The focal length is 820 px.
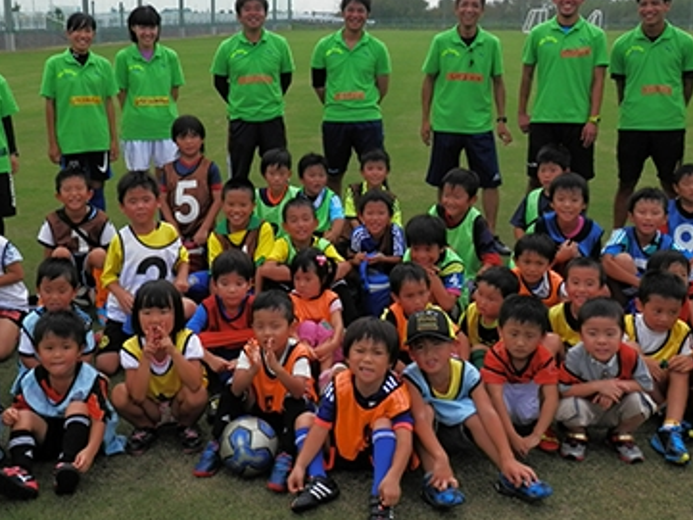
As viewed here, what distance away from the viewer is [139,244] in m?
4.48

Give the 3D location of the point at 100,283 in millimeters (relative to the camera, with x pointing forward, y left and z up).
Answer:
(4638, 1407, -132)

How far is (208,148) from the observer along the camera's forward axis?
10.6 metres

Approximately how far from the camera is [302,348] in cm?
358

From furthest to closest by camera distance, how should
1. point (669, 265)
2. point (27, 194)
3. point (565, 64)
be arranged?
point (27, 194) → point (565, 64) → point (669, 265)

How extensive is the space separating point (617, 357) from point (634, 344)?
0.18m

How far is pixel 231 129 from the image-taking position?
20.9 ft

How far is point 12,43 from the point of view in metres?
28.0

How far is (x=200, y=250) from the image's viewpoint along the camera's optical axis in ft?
17.4

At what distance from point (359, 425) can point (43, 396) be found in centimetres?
131

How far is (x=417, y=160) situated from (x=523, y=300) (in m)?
6.41

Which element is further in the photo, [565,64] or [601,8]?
[601,8]

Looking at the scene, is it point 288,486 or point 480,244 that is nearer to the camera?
point 288,486

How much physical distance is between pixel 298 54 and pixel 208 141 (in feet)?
51.5

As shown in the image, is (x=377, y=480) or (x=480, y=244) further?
(x=480, y=244)

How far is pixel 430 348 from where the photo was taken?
3297 millimetres

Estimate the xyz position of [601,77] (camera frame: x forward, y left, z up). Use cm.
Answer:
(593, -181, 130)

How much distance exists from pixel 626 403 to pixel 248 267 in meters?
1.79

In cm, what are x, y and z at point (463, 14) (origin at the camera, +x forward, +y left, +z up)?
(577, -82, 173)

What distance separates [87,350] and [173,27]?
40487 mm

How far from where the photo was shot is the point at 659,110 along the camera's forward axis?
5.76 m

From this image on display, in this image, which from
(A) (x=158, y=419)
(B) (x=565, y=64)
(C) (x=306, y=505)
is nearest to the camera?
(C) (x=306, y=505)

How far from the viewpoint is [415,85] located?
18.0m
